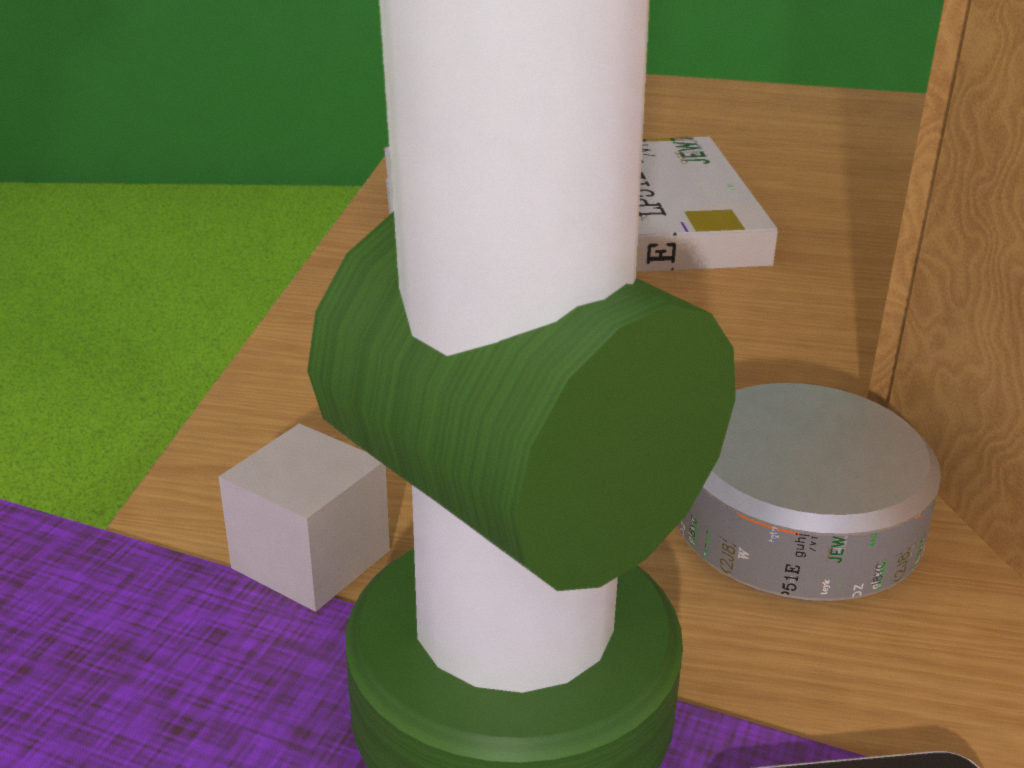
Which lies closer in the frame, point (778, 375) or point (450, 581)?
point (450, 581)

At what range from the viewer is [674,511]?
11.54 inches

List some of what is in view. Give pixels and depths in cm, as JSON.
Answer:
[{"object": "can", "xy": [815, 495], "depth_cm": 38.6}]

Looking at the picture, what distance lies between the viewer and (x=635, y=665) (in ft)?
1.049

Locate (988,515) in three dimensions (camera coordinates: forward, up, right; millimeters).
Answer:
(419, -45, 162)

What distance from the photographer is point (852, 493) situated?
387 mm

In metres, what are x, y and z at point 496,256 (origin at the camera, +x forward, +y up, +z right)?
(0.247, 0.025, -0.003)

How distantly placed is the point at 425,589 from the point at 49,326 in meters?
2.045

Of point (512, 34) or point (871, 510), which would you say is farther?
point (871, 510)

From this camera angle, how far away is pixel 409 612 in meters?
0.336

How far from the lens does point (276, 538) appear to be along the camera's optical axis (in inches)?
15.00

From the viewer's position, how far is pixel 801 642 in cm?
38.0

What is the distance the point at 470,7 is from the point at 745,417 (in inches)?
9.22

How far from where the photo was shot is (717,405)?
0.941 ft

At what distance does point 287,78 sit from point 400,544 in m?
2.351

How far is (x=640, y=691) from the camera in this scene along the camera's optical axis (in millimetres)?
312

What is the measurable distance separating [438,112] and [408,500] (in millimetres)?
226

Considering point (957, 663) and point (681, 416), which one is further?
point (957, 663)
